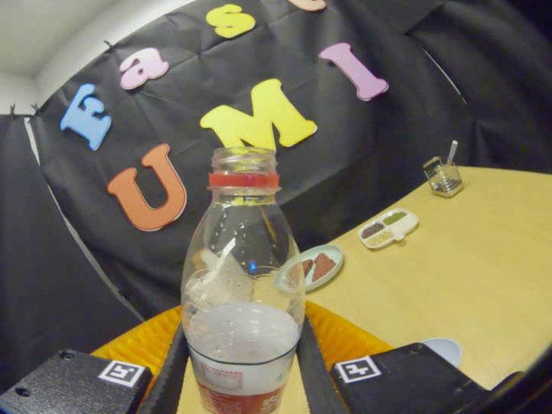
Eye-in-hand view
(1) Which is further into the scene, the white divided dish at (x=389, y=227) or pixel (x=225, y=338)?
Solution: the white divided dish at (x=389, y=227)
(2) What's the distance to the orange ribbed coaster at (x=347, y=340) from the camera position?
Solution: around 3.7 inches
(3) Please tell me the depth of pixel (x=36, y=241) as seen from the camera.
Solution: around 24.7 inches
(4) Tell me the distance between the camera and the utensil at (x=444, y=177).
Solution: around 23.4 inches
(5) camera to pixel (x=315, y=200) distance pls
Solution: around 33.4 inches
